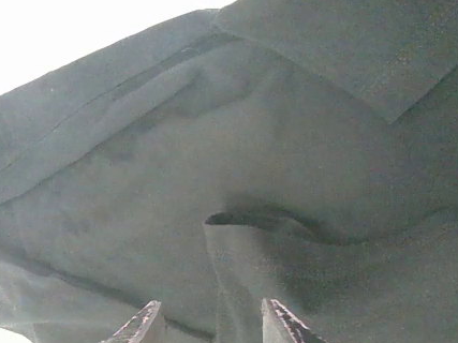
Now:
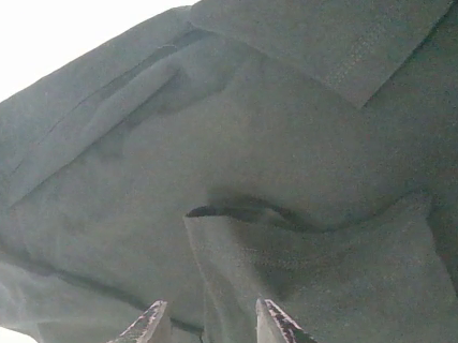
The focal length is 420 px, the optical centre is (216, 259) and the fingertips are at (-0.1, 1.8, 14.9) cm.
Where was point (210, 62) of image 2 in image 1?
[235, 68]
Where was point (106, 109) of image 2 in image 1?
[118, 109]
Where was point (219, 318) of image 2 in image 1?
[234, 326]
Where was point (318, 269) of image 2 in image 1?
[343, 282]
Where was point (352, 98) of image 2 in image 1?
[384, 112]
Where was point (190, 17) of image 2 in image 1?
[217, 21]
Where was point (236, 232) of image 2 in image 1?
[260, 242]
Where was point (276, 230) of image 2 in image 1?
[300, 241]
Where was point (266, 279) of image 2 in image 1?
[292, 291]
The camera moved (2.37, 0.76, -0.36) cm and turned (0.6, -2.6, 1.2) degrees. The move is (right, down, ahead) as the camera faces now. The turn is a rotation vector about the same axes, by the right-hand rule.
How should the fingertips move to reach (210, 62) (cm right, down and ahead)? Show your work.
Same point in image 1: (235, 68)
Lens distortion: small
Corrected for the turn = (235, 68) rotated by (-0.6, 2.6, -1.2) degrees = (250, 72)
Shift in x = 250 - 210 = 40 px
Pixels from centre = 250 - 216 = 34 px
Depth = (focal length * move right - pixels from centre * move ahead) / shift = (420 * 2.37 - 34 * (-0.36)) / 40 = (995.4 - (-12.24)) / 40 = 1007.64 / 40 = 25.2 cm
Right of the camera = (x - centre x) * depth / focal length = (210 - 216) * 25.2 / 420 = -0.4 cm
Down from the camera = (y - centre y) * depth / focal length = (62 - 259) * 25.2 / 420 = -11.8 cm
Offset = (right, down, depth) - fingertips = (-0.4, -11.8, 25.2) - (-0.1, 1.8, 14.9) = (-0.3, -13.6, 10.3) cm
Between the fingers? no
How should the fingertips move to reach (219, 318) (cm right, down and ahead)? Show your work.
Same point in image 1: (234, 326)
Lens distortion: small
Corrected for the turn = (234, 326) rotated by (-0.6, 2.6, -1.2) degrees = (255, 330)
Shift in x = 255 - 219 = 36 px
Pixels from centre = 255 - 216 = 39 px
Depth = (focal length * move right - pixels from centre * move ahead) / shift = (420 * 2.37 - 39 * (-0.36)) / 36 = (995.4 - (-14.04)) / 36 = 1009.44 / 36 = 28.0 cm
Right of the camera = (x - centre x) * depth / focal length = (219 - 216) * 28.0 / 420 = 0.2 cm
Down from the camera = (y - centre y) * depth / focal length = (318 - 259) * 28.0 / 420 = 3.9 cm
Offset = (right, down, depth) - fingertips = (0.2, 3.9, 28.0) - (-0.1, 1.8, 14.9) = (0.3, 2.1, 13.1) cm
Between the fingers? no
